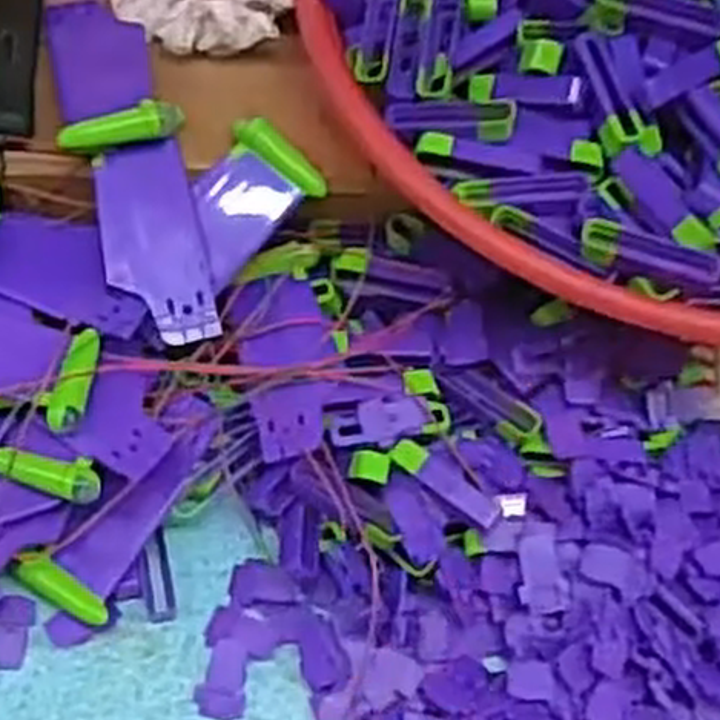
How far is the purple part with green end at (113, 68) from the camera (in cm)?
45.6
